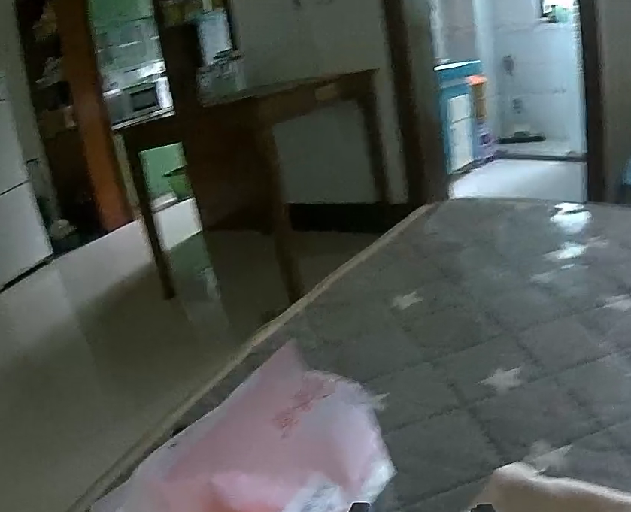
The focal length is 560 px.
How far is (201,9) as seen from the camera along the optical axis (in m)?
2.848

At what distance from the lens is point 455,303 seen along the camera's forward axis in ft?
1.272

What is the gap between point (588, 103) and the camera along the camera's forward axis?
180.5cm

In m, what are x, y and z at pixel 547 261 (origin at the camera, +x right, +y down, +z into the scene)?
(0.185, 0.000, 0.426)

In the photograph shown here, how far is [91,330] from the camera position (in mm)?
2314

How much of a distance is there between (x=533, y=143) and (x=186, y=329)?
3018 millimetres

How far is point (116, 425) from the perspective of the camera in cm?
159.3

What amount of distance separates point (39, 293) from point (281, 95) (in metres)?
2.097

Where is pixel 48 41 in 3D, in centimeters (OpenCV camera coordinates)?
(-197.9, -164.1, 355.2)

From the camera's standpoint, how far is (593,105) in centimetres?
179.4

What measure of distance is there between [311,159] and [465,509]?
244.0 cm

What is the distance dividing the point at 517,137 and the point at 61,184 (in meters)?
3.472

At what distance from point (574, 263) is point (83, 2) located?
409.0cm

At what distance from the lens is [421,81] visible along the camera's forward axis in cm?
225.2

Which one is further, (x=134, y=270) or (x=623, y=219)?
(x=134, y=270)

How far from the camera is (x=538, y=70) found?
3.806m

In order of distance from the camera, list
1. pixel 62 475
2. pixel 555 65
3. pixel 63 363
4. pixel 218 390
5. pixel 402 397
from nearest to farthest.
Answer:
pixel 402 397
pixel 218 390
pixel 62 475
pixel 63 363
pixel 555 65

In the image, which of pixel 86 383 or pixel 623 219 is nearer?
pixel 623 219

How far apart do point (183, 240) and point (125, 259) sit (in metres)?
0.362

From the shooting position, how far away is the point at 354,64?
2300mm

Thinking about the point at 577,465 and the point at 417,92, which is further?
the point at 417,92

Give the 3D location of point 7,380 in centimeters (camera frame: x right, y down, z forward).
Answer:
(-134.4, 43.9, 210.3)

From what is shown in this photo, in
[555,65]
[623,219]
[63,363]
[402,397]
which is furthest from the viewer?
[555,65]
